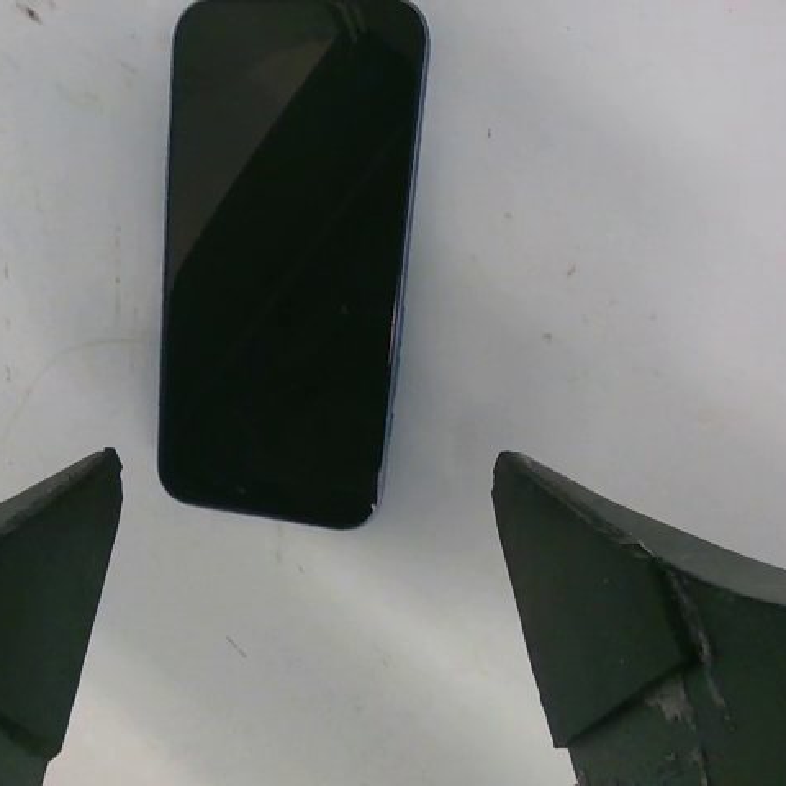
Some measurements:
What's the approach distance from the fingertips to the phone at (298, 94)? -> approx. 93 millimetres
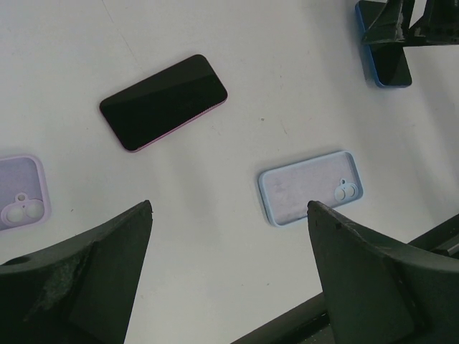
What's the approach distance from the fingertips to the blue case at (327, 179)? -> approx. 164 millimetres
